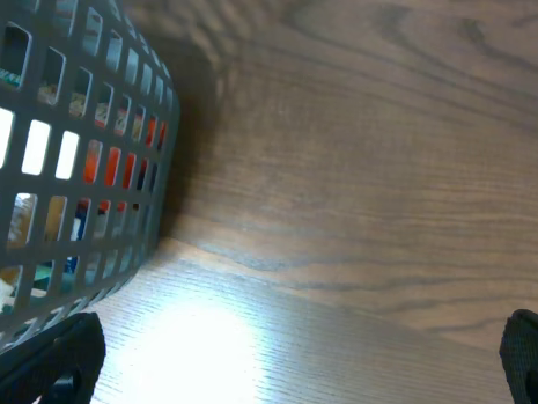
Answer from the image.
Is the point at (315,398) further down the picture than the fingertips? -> yes
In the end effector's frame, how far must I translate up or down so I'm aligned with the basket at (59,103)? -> up by 1.6 in
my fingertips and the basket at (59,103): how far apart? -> approximately 7.0 in
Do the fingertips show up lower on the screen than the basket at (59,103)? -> yes
